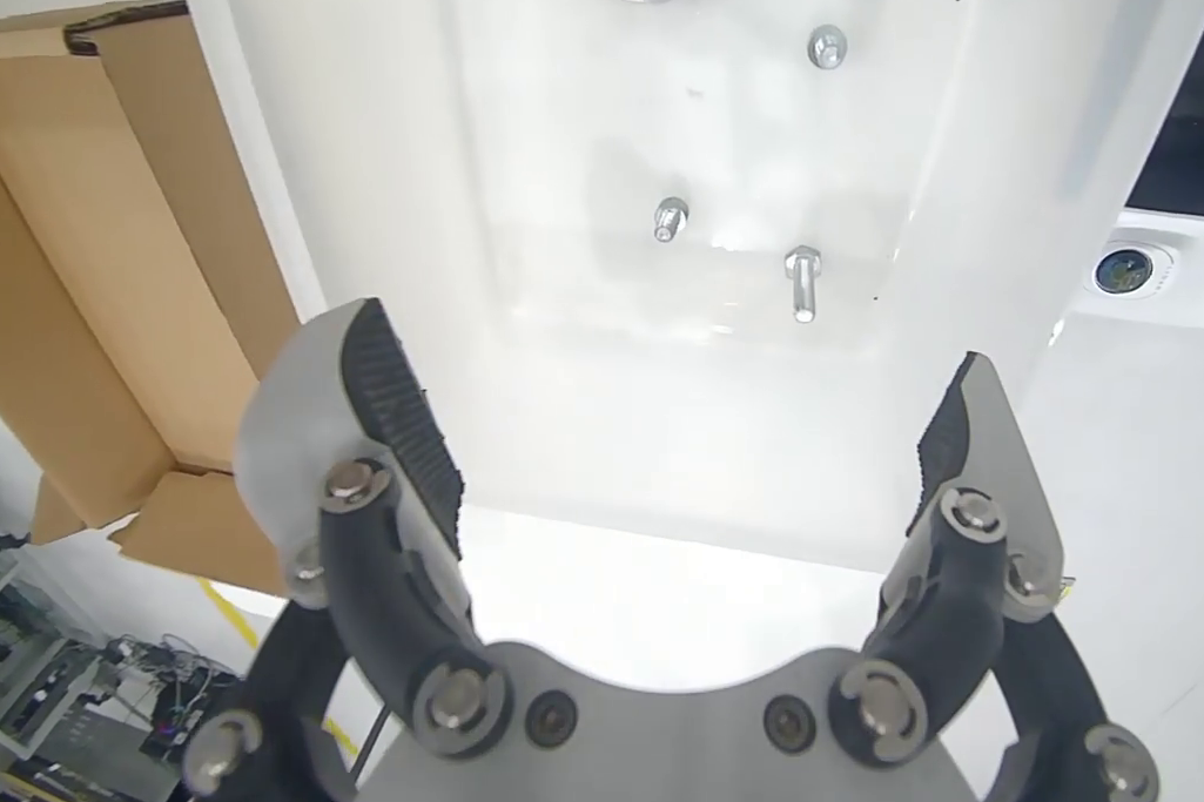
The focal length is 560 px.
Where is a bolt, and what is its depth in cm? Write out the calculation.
Position in the image: (802, 281)
Endpoints: (802, 246), (802, 323)
Span in the image = 323 − 246 = 77 px
Real span ≈ 3.2 cm
Depth = focal length × real span / span in the image = 560 × 3.2 / 77 = 23.3 cm
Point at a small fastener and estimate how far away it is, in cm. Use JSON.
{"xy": [828, 46], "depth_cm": 17.7}
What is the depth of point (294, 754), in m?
0.07
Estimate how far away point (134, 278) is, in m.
0.30
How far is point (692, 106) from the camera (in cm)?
20.2
